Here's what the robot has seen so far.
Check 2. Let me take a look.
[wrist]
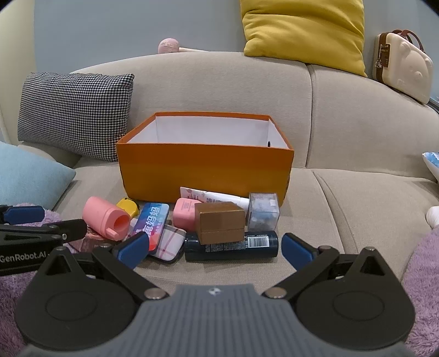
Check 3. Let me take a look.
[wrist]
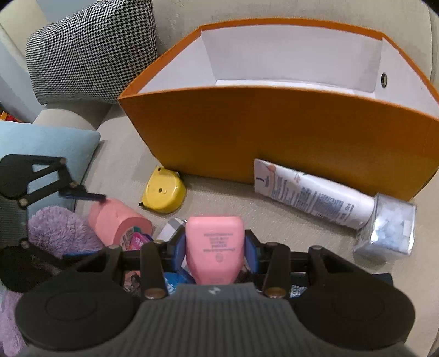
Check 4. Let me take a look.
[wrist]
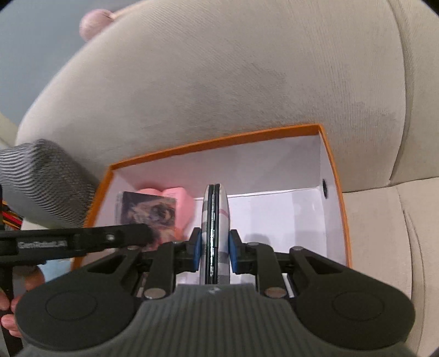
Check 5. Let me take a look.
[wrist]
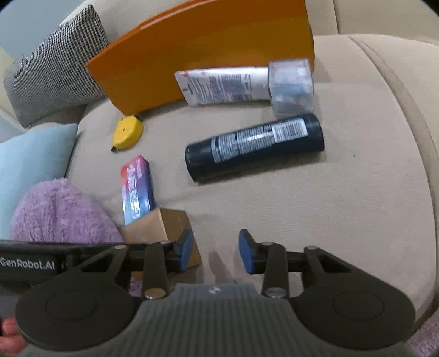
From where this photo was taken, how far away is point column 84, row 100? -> 396 mm
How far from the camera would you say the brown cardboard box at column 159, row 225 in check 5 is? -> 173 mm
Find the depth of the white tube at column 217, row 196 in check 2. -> 319 mm
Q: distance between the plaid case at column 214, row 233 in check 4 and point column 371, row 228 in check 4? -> 237 mm
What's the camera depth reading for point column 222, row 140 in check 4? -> 239 mm
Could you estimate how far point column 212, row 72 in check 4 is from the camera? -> 199 mm
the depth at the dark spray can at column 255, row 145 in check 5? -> 191 mm
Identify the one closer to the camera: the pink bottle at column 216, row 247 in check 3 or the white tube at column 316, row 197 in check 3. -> the pink bottle
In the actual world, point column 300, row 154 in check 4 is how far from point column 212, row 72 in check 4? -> 143 mm
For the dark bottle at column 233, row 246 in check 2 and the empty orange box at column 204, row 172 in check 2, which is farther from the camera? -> the empty orange box
